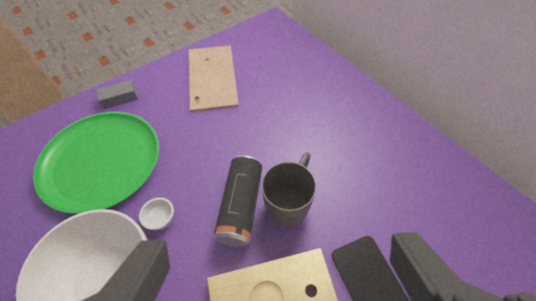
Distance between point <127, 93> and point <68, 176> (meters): 0.186 m
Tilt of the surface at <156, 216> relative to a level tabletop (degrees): 0°
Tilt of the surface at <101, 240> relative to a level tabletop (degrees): 43°
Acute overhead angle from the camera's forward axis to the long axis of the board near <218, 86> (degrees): 7°
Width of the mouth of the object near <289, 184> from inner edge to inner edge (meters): 0.074 m
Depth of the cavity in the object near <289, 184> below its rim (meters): 0.077 m
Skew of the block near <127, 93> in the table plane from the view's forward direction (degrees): 68°
